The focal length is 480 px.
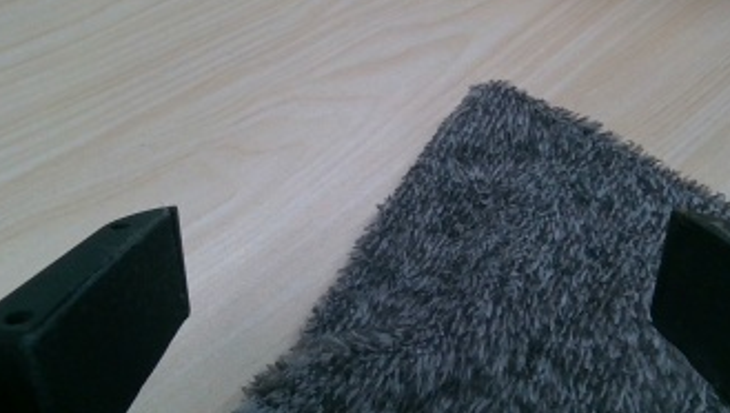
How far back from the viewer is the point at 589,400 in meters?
0.13

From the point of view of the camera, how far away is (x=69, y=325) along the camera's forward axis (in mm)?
63

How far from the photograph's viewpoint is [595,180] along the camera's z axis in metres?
0.16

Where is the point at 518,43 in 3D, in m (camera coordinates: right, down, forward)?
(0.071, -0.076, 0.221)

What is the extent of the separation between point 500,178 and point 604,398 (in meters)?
0.08

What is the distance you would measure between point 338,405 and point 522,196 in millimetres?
89

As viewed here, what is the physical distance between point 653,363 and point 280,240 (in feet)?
0.40

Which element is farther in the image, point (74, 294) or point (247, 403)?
point (247, 403)

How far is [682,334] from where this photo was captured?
0.276ft

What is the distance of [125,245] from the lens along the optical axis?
77mm

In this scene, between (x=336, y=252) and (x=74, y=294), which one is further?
(x=336, y=252)

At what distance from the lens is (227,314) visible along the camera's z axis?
0.521ft

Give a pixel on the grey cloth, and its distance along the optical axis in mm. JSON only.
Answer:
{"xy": [524, 300], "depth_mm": 141}

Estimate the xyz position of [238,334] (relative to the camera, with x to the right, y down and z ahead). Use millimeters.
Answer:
(-40, 41, 155)

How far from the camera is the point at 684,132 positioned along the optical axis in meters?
0.19

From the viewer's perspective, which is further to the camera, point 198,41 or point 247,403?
point 198,41

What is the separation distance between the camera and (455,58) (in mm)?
216

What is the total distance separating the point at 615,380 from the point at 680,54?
0.540 ft
